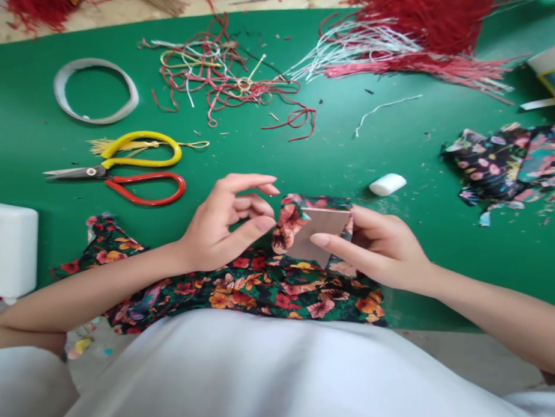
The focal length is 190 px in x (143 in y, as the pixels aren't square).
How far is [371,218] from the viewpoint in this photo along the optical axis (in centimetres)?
16.5

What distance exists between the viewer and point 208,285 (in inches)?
8.60

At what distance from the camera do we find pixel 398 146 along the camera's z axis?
21.4 cm

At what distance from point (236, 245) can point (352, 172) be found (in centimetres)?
15.3

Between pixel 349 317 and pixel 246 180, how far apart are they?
23.7 cm

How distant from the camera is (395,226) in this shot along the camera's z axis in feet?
0.542

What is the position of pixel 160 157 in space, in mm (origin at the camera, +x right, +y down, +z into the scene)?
(-128, -74, 188)

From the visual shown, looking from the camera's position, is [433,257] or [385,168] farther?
[433,257]

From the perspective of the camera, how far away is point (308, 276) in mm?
219

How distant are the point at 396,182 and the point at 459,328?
0.827ft

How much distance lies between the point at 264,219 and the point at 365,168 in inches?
5.38

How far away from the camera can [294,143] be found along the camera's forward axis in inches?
7.95

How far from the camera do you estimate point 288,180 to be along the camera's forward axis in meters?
0.209

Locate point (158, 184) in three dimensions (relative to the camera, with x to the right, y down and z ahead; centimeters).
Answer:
(-13.5, -3.6, 19.5)

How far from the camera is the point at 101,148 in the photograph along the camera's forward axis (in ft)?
0.586

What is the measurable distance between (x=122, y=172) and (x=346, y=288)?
1.009ft

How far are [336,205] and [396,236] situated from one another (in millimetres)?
53

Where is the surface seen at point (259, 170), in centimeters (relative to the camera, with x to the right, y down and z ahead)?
(-2.1, -5.4, 20.5)

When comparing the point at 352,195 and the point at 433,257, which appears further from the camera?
the point at 433,257

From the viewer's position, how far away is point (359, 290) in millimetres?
240
